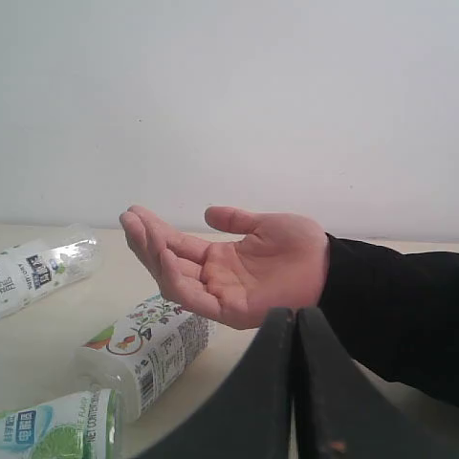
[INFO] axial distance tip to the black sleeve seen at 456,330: 0.144 m
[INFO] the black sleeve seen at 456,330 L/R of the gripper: Right
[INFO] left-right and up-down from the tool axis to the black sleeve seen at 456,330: Right: 0.101 m and down: 0.096 m
